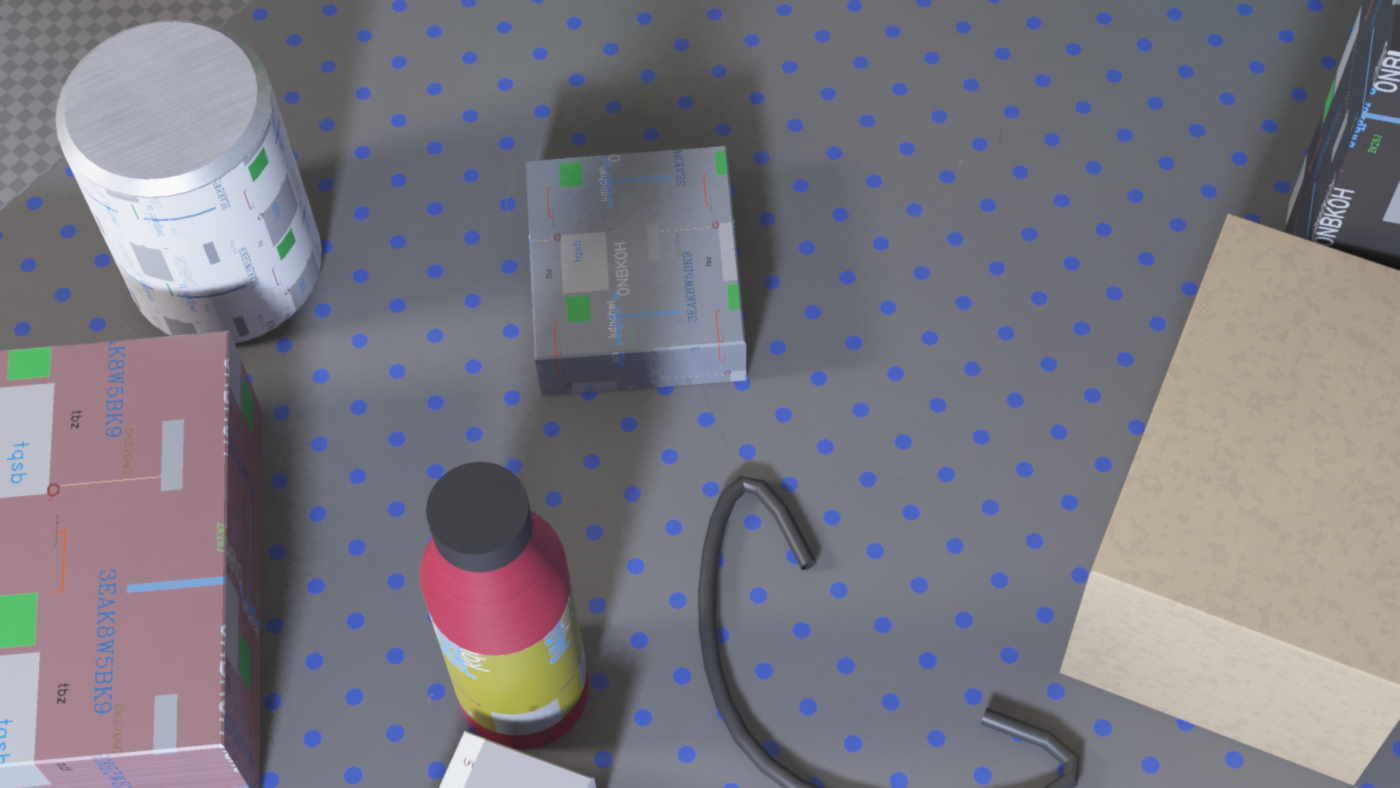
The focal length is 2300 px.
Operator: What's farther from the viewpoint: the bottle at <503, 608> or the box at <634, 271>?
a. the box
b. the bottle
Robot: a
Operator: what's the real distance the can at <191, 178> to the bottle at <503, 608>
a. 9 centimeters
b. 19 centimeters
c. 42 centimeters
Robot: b
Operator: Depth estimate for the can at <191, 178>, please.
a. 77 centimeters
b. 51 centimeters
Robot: a
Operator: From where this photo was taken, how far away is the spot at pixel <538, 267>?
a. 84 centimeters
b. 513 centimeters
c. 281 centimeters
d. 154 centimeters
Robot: a
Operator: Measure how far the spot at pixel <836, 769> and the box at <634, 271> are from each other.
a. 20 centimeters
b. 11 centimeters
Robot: a
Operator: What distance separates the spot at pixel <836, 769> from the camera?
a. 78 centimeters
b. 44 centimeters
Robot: a
